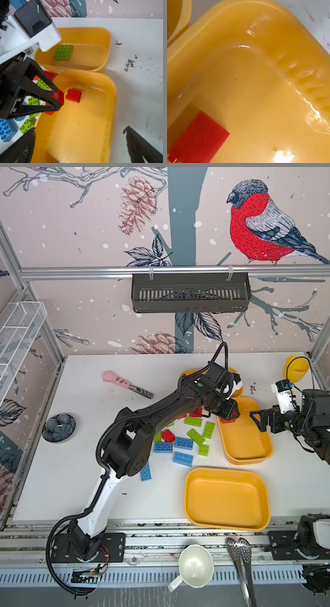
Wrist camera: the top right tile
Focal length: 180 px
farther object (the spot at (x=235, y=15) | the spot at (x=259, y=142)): the spot at (x=259, y=142)
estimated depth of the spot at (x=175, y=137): 16.7 cm
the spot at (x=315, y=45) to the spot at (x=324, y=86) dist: 5.1 cm
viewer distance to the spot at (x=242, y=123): 18.7 cm
